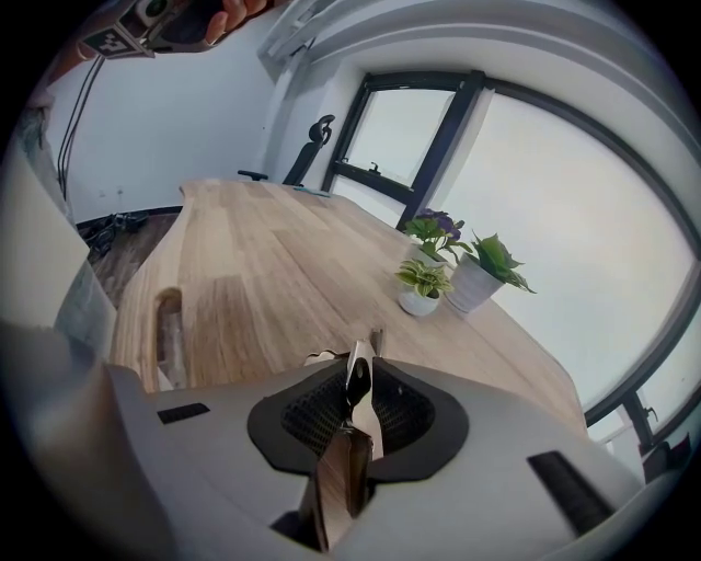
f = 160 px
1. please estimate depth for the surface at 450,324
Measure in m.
0.257 m
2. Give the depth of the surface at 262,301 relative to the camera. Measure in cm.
16.4 cm
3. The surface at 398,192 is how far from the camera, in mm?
967 mm
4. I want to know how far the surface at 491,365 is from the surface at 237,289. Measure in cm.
38.2 cm
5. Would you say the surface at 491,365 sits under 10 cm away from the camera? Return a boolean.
false
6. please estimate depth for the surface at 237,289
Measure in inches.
6.4 in
